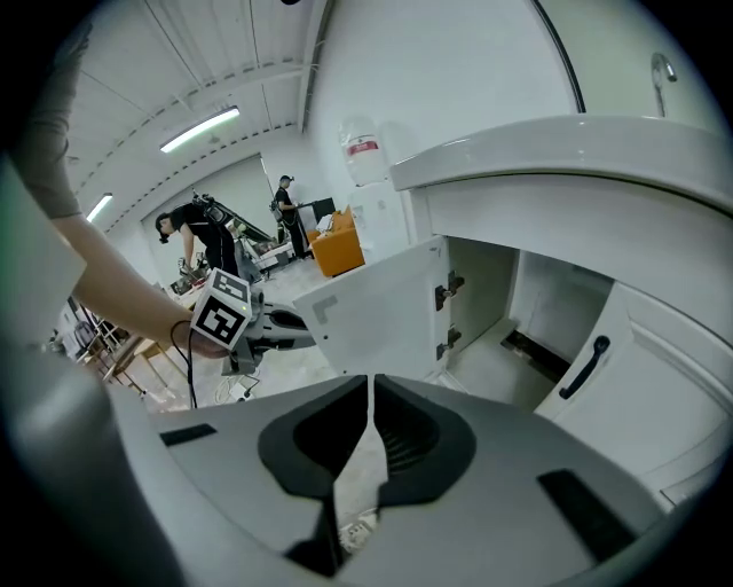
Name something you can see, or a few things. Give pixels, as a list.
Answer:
- flat white cabinet door [367,308]

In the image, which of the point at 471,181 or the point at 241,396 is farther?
the point at 241,396

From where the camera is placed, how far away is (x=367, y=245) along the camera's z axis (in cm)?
126.0

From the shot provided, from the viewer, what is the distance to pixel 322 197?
344.6 centimetres

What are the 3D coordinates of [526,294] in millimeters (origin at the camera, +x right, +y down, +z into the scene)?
(643, 11, 565)

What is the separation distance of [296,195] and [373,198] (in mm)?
3152

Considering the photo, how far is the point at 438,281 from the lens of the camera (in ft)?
1.13

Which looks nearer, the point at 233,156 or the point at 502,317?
the point at 502,317

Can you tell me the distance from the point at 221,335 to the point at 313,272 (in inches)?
103.57

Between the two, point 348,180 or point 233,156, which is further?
point 233,156

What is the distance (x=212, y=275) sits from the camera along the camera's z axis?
0.19m

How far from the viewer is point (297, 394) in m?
0.08

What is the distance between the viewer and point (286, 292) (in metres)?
2.29

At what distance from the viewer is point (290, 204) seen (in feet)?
9.99

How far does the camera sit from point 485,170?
0.493ft

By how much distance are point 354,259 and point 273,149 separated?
344.1cm

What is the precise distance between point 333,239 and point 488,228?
5.201ft

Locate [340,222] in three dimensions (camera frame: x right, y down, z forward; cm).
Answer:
(-40.1, -97.5, 235.4)
